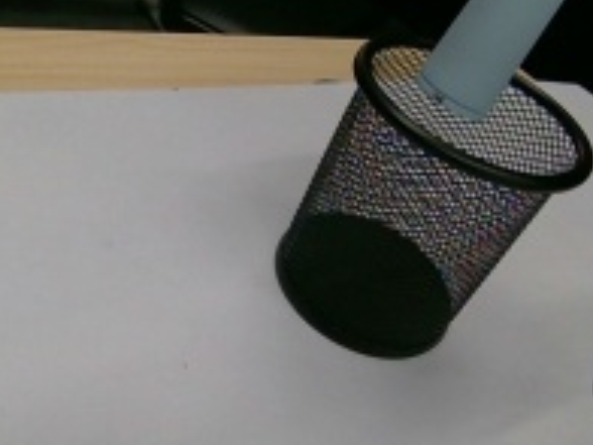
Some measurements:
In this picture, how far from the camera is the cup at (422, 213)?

22.6 centimetres

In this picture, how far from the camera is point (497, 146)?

27.0 centimetres

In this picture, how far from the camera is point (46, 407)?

20.1 centimetres

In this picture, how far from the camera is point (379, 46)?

25.2 centimetres

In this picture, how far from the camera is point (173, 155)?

32.4 centimetres

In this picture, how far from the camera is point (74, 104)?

32.9 centimetres

